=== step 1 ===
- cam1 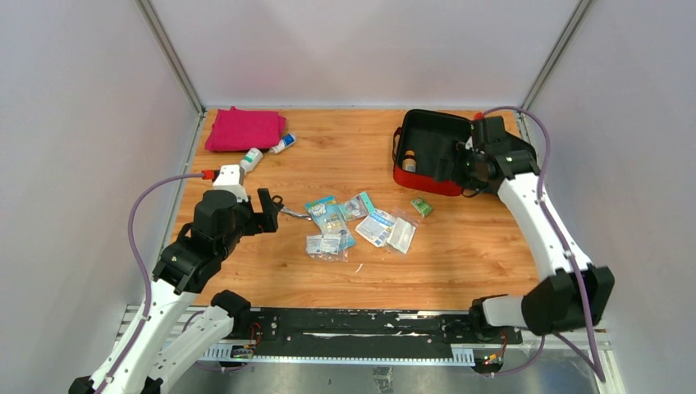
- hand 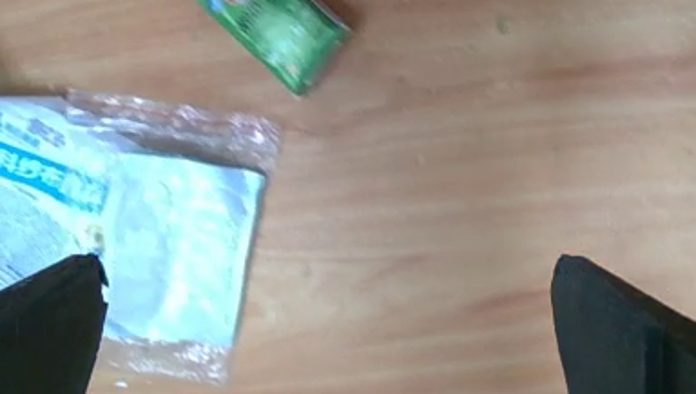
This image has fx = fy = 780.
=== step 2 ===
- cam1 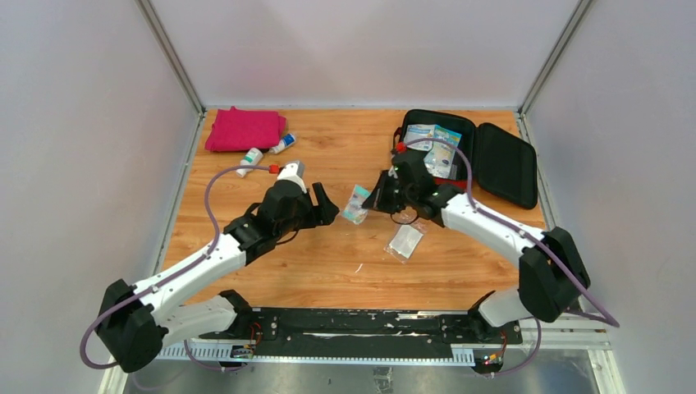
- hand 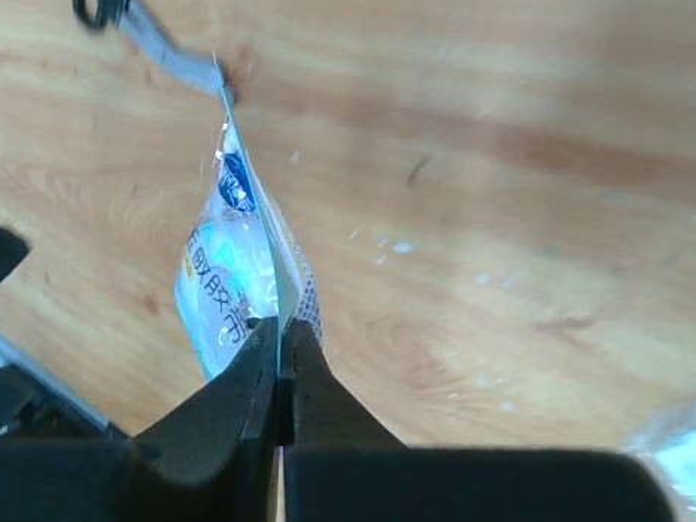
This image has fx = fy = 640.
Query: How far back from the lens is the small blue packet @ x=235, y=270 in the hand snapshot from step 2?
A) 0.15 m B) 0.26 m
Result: A
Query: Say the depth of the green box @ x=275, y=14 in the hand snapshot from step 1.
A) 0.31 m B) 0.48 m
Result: A
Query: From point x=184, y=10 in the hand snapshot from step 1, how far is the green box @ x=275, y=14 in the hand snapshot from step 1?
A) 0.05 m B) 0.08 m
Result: A
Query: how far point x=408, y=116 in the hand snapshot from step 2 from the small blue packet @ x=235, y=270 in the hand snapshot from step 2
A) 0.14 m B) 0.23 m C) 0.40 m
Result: A
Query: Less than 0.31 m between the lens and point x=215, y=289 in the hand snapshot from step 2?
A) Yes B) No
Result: A
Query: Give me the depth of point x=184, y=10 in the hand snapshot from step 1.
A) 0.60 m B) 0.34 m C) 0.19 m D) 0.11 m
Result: B
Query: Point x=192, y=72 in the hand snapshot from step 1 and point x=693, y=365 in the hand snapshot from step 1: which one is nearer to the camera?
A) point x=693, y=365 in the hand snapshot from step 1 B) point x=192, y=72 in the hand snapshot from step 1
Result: A
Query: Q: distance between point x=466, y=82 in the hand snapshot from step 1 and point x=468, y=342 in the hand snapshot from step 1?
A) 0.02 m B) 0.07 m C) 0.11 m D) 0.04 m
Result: C
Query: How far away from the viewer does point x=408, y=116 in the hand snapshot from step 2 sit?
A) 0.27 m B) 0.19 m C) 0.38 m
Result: A
